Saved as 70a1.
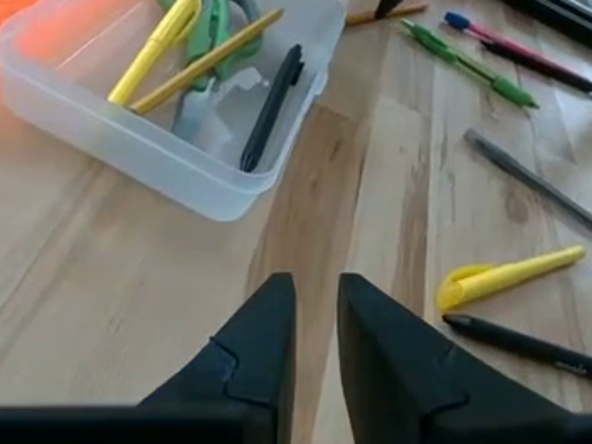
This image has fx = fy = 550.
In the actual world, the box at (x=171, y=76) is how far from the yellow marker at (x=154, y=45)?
around 19 millimetres
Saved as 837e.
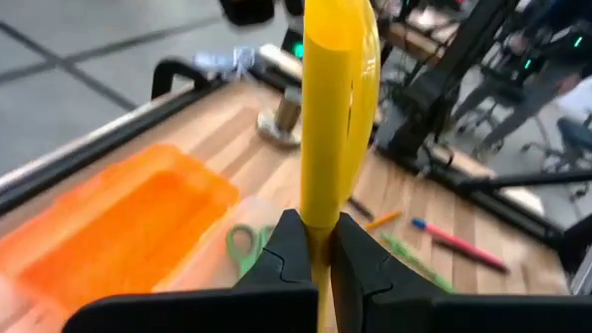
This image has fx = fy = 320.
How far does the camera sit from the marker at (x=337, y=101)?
around 77 millimetres
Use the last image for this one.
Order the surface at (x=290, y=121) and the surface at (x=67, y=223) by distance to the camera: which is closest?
the surface at (x=67, y=223)
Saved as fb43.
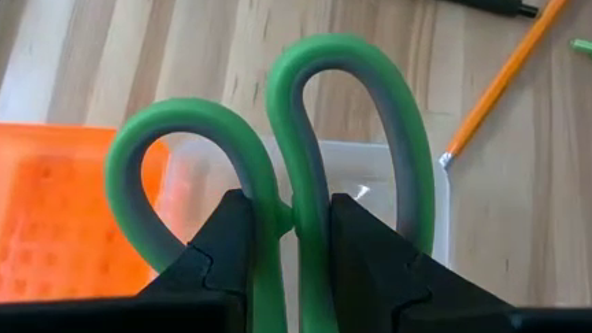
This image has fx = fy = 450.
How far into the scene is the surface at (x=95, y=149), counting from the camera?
around 265 millimetres
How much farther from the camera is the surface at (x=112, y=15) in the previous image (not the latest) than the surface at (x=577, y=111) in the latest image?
2223 millimetres
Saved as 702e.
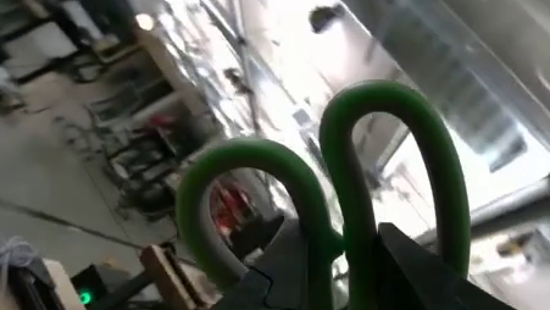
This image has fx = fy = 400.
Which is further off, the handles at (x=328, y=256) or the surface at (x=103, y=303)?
the surface at (x=103, y=303)
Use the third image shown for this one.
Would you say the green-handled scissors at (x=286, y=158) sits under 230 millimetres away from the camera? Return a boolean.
true
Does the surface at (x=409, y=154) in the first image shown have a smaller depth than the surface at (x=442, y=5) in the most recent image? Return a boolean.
true
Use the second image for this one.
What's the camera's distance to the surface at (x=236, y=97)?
around 620 millimetres
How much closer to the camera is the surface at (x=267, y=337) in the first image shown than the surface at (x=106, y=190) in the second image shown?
290 millimetres
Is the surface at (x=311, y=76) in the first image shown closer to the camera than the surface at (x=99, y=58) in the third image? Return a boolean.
false
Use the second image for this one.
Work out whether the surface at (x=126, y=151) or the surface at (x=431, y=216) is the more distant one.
the surface at (x=431, y=216)
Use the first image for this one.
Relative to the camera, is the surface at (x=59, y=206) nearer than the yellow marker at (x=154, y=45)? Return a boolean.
true
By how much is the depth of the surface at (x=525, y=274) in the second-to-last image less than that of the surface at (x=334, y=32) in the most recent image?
2910 millimetres
